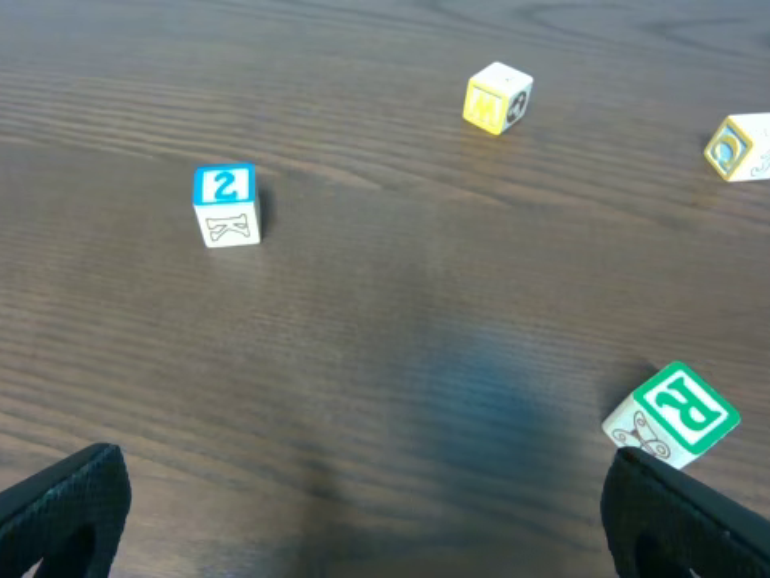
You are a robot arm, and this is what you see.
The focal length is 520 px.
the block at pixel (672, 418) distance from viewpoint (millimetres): 191
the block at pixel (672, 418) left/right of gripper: right
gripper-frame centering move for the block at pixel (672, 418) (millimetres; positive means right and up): (115, -54)
